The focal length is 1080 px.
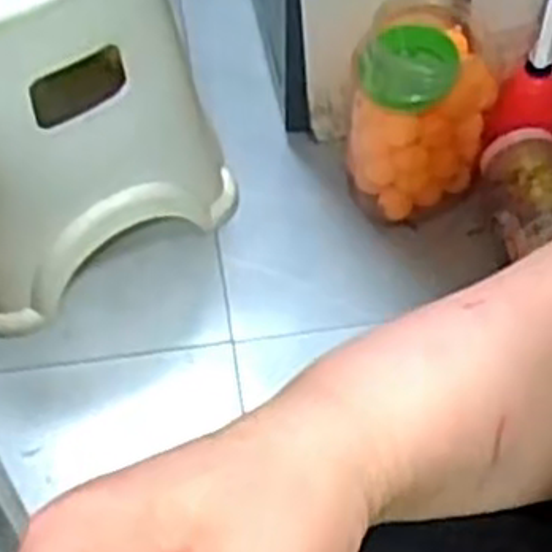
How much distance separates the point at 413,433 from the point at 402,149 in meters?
0.929

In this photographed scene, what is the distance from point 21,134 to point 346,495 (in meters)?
0.841

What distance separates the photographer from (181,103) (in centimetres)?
116.9

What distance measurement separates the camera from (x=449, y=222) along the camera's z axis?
4.142 ft

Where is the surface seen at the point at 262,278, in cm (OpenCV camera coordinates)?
(-1.5, 0.3, 122.7)

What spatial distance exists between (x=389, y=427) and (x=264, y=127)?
1.095m

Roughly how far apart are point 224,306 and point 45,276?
8.00 inches

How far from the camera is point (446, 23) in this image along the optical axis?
3.944ft

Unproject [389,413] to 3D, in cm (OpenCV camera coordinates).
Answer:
(3.0, 3.6, 27.9)

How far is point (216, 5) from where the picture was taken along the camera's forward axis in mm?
1498

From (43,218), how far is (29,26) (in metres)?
0.220

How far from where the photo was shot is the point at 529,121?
126.1cm

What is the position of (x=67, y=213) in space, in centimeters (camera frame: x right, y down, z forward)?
(-21.3, -6.3, 113.1)

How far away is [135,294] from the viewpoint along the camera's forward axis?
1.207 metres

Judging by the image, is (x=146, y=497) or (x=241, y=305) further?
(x=241, y=305)

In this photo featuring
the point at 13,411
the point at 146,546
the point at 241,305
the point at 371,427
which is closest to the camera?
the point at 146,546

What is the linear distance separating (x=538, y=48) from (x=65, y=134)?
20.84 inches

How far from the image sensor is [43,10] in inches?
37.89

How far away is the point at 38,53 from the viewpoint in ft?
3.248

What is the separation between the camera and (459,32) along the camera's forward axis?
1202 mm

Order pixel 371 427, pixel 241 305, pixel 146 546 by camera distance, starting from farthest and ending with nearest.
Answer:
pixel 241 305 > pixel 371 427 > pixel 146 546

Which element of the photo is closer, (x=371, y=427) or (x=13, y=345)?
(x=371, y=427)
